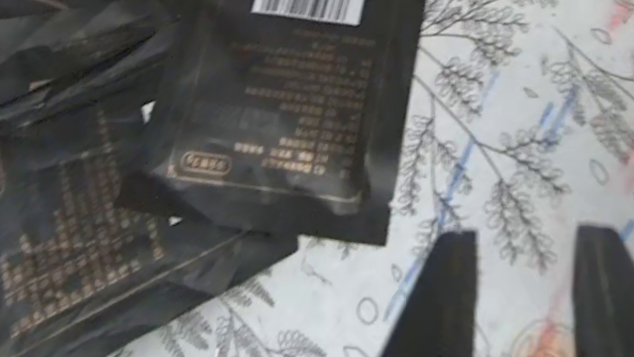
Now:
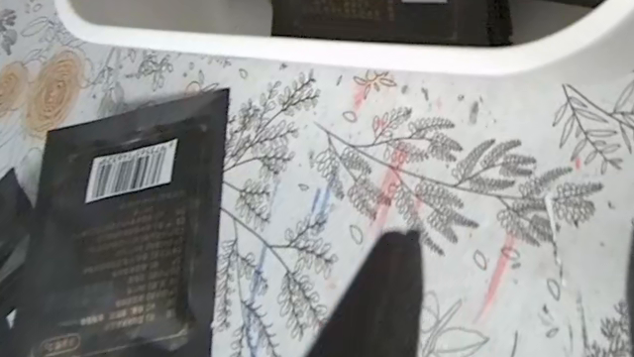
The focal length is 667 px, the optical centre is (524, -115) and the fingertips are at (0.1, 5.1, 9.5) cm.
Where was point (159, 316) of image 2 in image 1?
[330, 172]
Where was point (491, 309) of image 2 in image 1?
out of view
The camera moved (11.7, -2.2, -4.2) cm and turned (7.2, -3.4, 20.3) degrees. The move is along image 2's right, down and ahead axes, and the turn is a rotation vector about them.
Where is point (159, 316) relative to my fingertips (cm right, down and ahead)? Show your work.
Match in image 1: (330, 172)
Lens distortion: small
Without the rotation = (330, 172) rotated by (-7.2, 3.4, -20.3) degrees = (492, 319)
Parallax in x = 492 - 159 = 333 px
Pixels from centre = 492 - 524 = -32 px
Depth = (focal length * move right - pixels from centre * move ahead) / parallax = (667 * 11.7 - (-32) * (-4.2)) / 333 = (7803.9 - 134.4) / 333 = 7669.5 / 333 = 23.0 cm
Right of the camera ~ -12.6 cm
Down from the camera ~ 13.9 cm
Offset = (right, down, depth) - fingertips = (-12.6, 13.9, 23.0) - (0.1, 5.1, 9.5) = (-12.7, 8.8, 13.5) cm
Would closing now pinch that exact spot? no
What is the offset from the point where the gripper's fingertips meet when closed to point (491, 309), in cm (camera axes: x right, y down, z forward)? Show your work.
Match in image 1: out of view, so can't triangulate
Estimated depth ~ 19.2 cm
Right of the camera ~ -0.9 cm
Down from the camera ~ 11.4 cm
Offset = (right, down, depth) - fingertips = (-0.9, 11.4, 19.2) - (0.1, 5.1, 9.5) = (-1.0, 6.3, 9.7) cm
Would closing now pinch that exact spot? no
